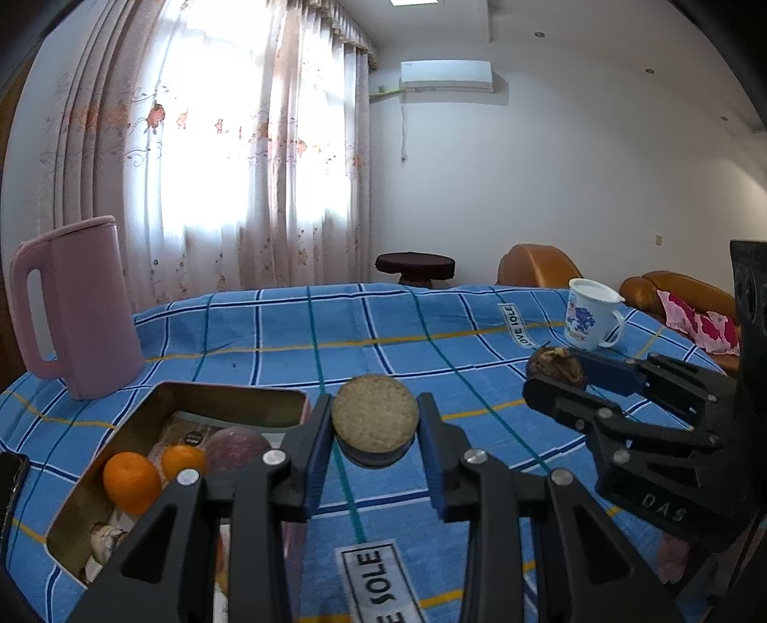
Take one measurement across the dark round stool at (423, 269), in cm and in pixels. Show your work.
Actual span ≈ 58.4 cm
Edge pixels: (375, 263), (454, 274)
Span in pixels = sqrt((454 - 375)^2 + (274 - 263)^2) = 80 px
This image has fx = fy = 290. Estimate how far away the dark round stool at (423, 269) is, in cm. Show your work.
Distance from the camera = focal length * actual span / span in pixels = 290 * 58.4 / 80 = 211.7 cm
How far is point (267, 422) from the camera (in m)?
0.232
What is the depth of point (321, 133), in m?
1.620
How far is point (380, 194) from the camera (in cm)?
244.0
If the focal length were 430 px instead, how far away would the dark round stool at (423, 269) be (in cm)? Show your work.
Distance from the camera = focal length * actual span / span in pixels = 430 * 58.4 / 80 = 313.9 cm
